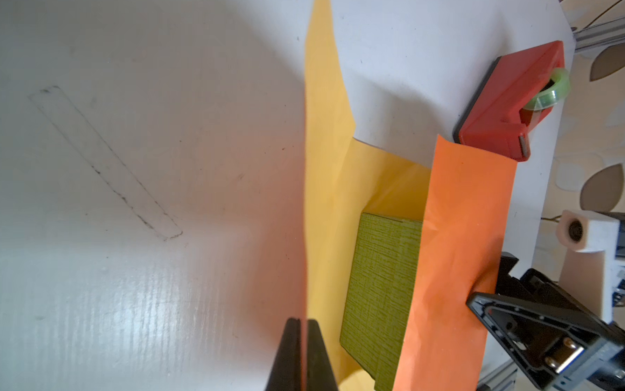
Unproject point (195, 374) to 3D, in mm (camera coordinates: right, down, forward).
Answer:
(-82, 117, 158)

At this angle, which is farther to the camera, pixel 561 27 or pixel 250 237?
pixel 561 27

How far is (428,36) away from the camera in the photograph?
26.0cm

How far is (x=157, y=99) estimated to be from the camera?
0.130m

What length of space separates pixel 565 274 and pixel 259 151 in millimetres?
345

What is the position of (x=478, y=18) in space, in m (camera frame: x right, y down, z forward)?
(0.212, -0.213, 0.313)

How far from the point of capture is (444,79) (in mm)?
286

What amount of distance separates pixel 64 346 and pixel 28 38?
0.143 m

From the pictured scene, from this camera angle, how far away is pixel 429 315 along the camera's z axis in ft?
0.603

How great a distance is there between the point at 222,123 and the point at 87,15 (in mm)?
76

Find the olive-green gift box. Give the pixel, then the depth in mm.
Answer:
[381,292], 196 mm

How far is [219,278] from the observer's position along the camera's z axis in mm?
161

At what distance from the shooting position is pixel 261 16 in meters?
0.158

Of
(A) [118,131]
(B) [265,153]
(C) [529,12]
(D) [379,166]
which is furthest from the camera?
(C) [529,12]

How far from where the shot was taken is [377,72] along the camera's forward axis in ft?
0.732

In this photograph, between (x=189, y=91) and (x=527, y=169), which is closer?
(x=189, y=91)

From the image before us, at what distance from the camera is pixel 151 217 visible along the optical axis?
134 millimetres

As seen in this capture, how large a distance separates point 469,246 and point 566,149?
2.131 ft
